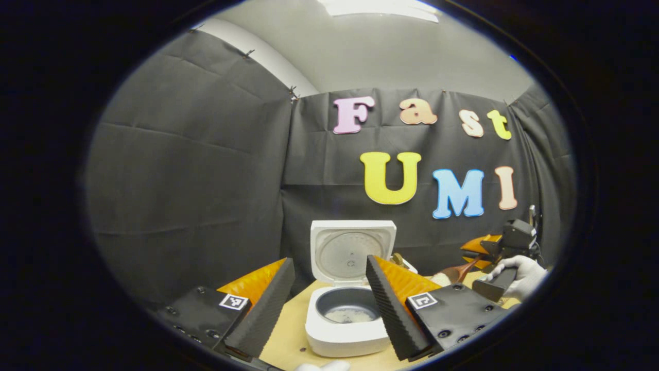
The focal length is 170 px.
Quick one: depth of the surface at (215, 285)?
51.6 cm
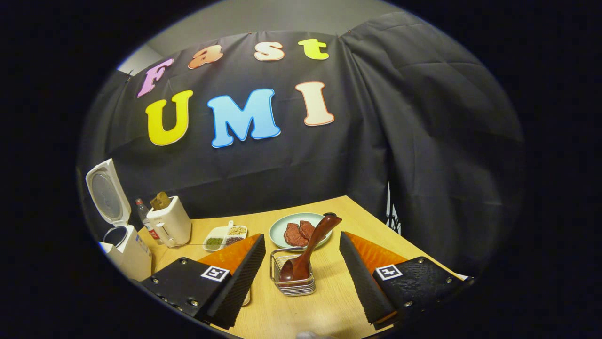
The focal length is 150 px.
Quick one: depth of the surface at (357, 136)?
73.3 cm
